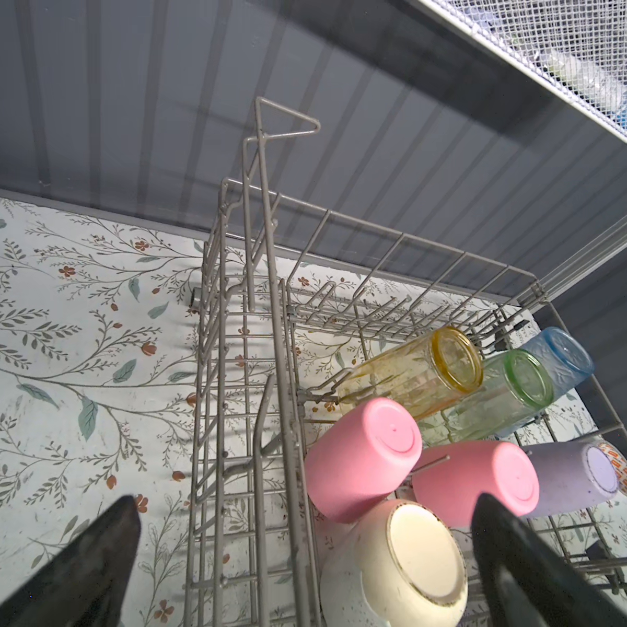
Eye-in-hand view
The lilac tumbler at (578, 479) on the left side of the tool? Write 1 for yes and 0 for no.
=> 0
I want to know the distance between the gripper fingertips and the pink cup at (362, 458). Tell me briefly.
=> Around 8.1 inches to the pink cup at (362, 458).
lateral delta fingertips to the cream mug at (393, 571)
Tell me briefly.
=> 2.5 inches to the right, approximately.
How deep is the lilac tumbler at (578, 479) relative to the fingertips, in the gripper's pointing direction? Tell me briefly.
=> Approx. 7.7 inches.
Distance from the jaw tips to the cream mug at (393, 571) along the approach axis? Answer in a sentence.
=> That'd be 3.2 inches.
